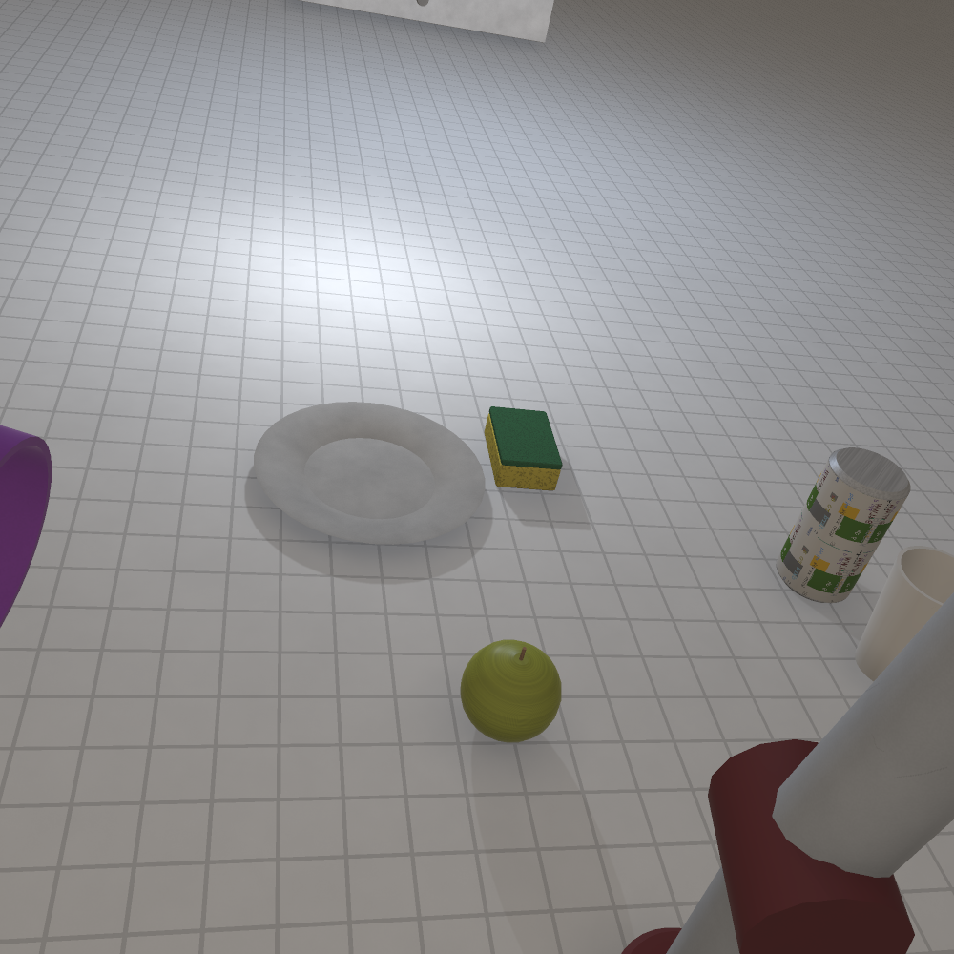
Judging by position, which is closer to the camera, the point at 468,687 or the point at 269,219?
the point at 468,687

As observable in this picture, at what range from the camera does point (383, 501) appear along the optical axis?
2.612ft

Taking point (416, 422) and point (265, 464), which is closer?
point (265, 464)

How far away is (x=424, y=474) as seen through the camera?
83.6cm

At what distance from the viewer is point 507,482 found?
2.774ft

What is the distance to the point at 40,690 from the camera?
1.942ft

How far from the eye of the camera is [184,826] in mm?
539

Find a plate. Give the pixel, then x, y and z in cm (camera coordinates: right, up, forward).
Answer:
(369,472), at (-9.3, 0.4, 82.4)

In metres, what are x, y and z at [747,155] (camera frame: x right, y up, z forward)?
(0.529, 0.628, 1.858)

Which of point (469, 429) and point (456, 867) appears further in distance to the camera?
point (469, 429)

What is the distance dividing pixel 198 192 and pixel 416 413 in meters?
0.55

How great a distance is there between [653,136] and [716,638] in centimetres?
135.2

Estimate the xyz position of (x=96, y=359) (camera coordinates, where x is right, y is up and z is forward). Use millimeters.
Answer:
(-355, 110, 887)

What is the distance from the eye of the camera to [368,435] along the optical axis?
86.5 cm

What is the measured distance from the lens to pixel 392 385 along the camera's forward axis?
94.9 centimetres

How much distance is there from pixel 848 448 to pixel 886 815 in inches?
19.17

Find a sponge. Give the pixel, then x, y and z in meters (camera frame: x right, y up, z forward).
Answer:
(522, 448), at (0.041, 0.025, 0.849)

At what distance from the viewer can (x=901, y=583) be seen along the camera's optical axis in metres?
0.70

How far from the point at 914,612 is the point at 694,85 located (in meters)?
1.88
